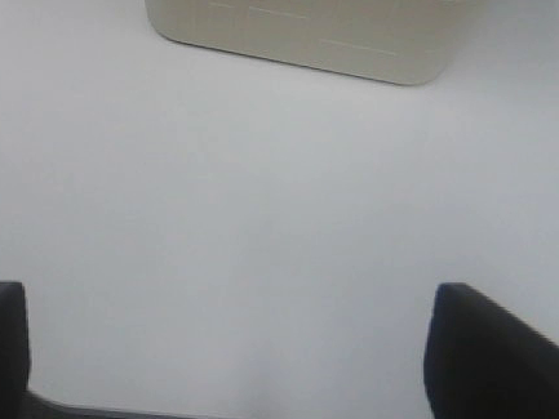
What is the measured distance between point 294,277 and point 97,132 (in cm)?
13.3

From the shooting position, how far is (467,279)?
1.076ft

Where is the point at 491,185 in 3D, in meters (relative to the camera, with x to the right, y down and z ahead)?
(0.114, -0.014, 0.361)

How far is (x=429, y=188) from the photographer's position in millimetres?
354

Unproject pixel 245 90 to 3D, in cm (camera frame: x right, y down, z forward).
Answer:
(-2.0, -7.0, 37.4)

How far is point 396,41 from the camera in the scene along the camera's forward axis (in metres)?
0.35

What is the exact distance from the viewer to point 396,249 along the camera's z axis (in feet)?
1.09

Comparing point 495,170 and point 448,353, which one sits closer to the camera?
point 448,353

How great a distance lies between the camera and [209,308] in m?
0.30

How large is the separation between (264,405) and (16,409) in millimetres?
177

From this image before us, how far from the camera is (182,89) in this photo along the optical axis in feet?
1.21

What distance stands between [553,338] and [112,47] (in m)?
0.28

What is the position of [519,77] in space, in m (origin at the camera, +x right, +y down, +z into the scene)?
(0.147, -0.082, 0.409)

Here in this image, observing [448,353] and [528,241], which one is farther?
[528,241]

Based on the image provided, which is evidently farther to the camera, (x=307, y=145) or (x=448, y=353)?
(x=307, y=145)

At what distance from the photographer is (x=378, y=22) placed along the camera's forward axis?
0.34m

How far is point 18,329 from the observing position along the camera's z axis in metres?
0.11

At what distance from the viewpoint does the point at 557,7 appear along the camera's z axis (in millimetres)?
452

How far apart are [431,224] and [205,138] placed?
0.418 feet

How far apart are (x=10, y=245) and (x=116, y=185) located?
0.06 m

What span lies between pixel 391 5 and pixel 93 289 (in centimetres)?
20.1
